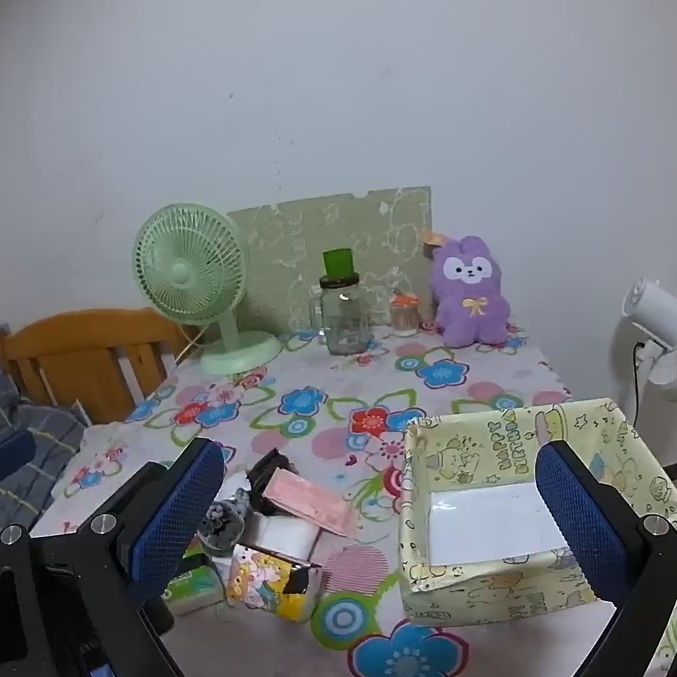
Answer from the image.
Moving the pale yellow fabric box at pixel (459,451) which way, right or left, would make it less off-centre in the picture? left
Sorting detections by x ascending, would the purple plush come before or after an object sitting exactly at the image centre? after
